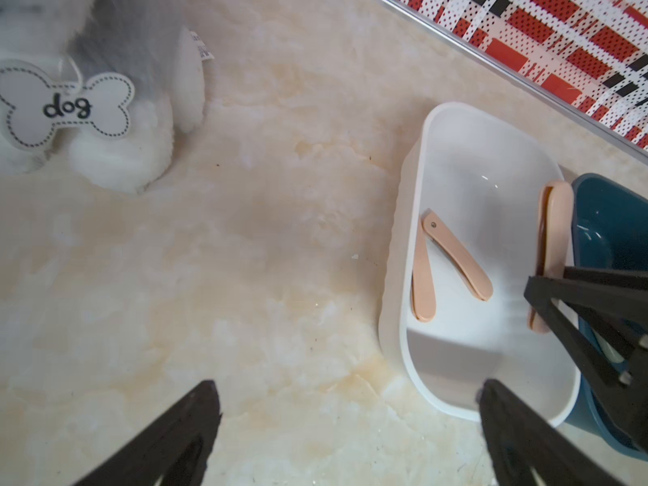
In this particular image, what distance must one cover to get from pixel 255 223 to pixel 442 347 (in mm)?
201

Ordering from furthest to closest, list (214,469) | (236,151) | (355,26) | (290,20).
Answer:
(355,26)
(290,20)
(236,151)
(214,469)

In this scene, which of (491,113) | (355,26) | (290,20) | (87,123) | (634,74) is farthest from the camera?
(634,74)

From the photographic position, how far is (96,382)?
19.2cm

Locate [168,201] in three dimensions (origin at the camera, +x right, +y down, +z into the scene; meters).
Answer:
(-0.122, -0.031, 0.228)

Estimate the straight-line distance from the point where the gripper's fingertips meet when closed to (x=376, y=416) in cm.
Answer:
15.7

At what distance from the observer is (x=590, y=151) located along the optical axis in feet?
1.250

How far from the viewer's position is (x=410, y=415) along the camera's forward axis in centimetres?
22.9

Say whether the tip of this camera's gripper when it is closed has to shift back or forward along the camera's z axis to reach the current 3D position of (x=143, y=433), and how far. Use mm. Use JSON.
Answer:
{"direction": "back", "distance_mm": 21}

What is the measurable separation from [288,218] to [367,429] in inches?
6.96

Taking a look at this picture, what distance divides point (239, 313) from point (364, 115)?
226 mm

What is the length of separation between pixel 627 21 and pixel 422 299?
0.463 meters

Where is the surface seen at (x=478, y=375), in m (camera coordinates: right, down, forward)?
(0.147, 0.117, 0.247)

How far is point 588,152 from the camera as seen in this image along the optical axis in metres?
0.380

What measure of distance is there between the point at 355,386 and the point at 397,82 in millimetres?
312

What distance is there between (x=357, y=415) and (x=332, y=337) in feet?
0.199

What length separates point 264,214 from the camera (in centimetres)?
24.4

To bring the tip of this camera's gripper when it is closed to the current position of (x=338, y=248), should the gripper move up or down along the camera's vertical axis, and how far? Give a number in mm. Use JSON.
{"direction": "up", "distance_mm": 44}

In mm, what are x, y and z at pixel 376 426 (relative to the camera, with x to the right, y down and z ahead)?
(43, 140, 221)

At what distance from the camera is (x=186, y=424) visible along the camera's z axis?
83 mm

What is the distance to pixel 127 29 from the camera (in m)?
0.141

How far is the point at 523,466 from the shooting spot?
7.3 centimetres

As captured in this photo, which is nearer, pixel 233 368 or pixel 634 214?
pixel 233 368

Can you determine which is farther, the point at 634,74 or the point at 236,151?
the point at 634,74

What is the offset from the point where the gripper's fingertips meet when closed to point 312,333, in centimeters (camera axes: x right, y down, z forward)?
(-1.7, 2.1, 13.3)

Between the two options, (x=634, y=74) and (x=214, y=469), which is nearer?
(x=214, y=469)

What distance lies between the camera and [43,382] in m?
0.186
